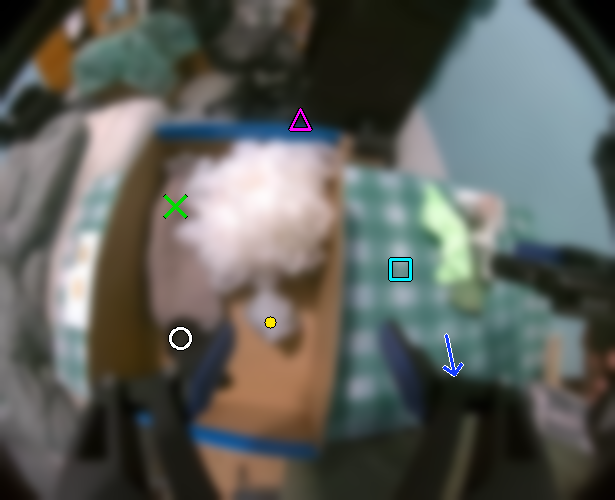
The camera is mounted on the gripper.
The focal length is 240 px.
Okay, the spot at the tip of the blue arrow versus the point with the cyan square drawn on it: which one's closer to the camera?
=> spot at the tip of the blue arrow
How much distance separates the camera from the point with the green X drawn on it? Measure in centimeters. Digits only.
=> 24.4
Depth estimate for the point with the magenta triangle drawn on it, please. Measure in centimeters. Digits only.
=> 122.3
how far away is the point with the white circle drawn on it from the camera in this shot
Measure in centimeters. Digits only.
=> 21.5
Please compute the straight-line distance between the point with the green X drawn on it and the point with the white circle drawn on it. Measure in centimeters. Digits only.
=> 15.1
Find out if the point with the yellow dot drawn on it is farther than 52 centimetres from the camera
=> No
